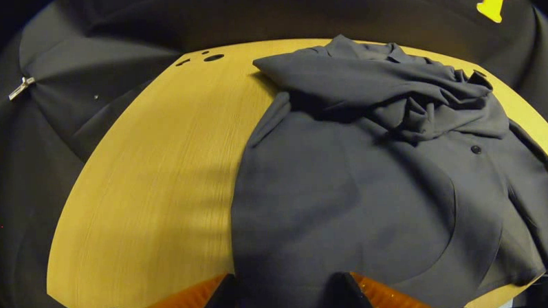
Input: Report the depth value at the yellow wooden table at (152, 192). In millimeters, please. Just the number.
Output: 215
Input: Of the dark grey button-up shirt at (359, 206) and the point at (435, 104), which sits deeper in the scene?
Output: point at (435, 104)
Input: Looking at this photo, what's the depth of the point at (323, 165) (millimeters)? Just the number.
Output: 220
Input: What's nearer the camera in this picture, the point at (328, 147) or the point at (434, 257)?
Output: point at (434, 257)
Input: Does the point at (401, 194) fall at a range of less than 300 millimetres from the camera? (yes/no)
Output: Yes
